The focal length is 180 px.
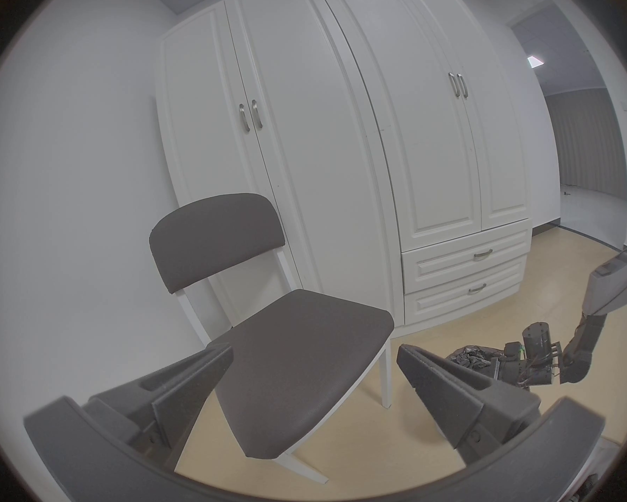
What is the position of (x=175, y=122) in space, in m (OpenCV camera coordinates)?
(-0.542, -0.511, 0.521)

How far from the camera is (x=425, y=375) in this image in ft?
0.197

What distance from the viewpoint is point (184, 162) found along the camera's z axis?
57.3 centimetres

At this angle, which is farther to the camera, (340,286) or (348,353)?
(340,286)

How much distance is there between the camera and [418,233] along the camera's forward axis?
2.052 ft

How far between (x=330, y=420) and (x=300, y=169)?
88.6 cm

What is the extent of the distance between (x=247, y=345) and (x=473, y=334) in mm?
948

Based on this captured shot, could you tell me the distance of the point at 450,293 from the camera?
697 mm

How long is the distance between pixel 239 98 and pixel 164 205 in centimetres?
64.5

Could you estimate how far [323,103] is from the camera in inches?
19.86

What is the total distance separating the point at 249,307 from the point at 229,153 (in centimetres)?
61.5

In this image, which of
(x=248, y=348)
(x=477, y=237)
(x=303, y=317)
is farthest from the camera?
(x=477, y=237)

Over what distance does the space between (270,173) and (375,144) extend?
365mm

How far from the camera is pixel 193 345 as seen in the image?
2.402 feet

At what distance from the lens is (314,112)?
0.516 metres

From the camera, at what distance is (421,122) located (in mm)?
502

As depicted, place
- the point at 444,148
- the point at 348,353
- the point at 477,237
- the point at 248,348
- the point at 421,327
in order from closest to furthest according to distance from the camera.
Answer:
the point at 348,353 < the point at 248,348 < the point at 444,148 < the point at 477,237 < the point at 421,327

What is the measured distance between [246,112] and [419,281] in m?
0.908

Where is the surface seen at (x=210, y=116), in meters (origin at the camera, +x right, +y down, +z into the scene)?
(-0.373, -0.491, 0.520)

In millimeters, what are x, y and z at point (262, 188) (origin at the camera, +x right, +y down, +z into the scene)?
(-175, -217, 600)

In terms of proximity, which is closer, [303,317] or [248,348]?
[248,348]

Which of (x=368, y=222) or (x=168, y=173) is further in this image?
(x=168, y=173)

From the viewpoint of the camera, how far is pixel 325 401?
9.03 inches
